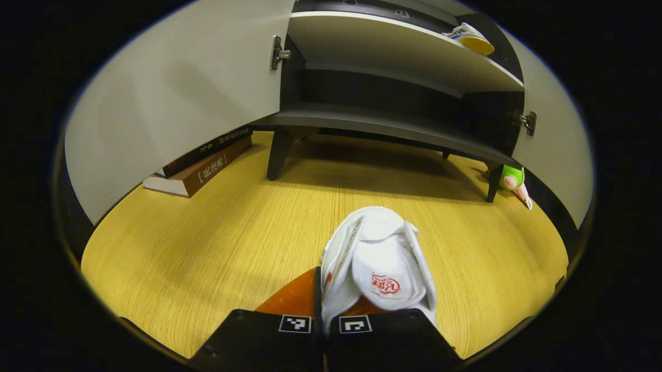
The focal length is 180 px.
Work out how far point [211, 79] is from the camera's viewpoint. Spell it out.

Three inches

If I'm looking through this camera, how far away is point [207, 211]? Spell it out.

Nine inches

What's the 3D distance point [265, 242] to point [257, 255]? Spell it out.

One inch

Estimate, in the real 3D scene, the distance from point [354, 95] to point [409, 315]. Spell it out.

Twenty inches

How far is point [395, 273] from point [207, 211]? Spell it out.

Ten inches

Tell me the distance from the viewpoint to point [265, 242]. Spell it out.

Seven inches

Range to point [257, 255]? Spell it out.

Seven inches

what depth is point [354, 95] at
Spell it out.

Seventeen inches

